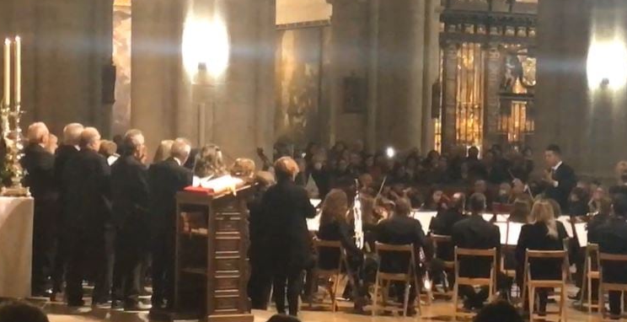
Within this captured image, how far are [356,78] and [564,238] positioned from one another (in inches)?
513

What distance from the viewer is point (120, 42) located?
1172 inches

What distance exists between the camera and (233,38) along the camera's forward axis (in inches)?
807

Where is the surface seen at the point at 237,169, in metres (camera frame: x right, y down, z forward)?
(-0.72, 0.08, 12.97)

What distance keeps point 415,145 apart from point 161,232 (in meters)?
15.8

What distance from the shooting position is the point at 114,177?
41.0 ft

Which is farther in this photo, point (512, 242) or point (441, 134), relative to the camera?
point (441, 134)

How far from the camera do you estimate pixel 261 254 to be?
1329cm

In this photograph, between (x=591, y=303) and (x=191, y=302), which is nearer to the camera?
(x=191, y=302)

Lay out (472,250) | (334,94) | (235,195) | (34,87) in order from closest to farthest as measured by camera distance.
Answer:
(235,195), (472,250), (34,87), (334,94)

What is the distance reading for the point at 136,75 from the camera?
20546mm

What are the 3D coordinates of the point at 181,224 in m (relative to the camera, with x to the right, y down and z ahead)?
(-1.17, 0.56, 12.17)

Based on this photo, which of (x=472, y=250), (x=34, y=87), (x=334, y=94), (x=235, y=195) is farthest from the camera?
(x=334, y=94)

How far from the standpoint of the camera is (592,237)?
14.6 m

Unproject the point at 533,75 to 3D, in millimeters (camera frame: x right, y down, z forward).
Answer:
(5566, -2161, 34697)

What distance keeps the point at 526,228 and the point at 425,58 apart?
555 inches

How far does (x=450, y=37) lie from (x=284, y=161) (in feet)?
68.7

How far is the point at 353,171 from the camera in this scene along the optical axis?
22681 millimetres

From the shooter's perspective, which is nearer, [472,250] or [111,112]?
[472,250]

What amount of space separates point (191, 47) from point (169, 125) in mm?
1203

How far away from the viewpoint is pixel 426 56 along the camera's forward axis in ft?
92.6

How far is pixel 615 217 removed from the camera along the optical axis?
47.3 feet

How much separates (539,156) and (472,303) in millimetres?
9129
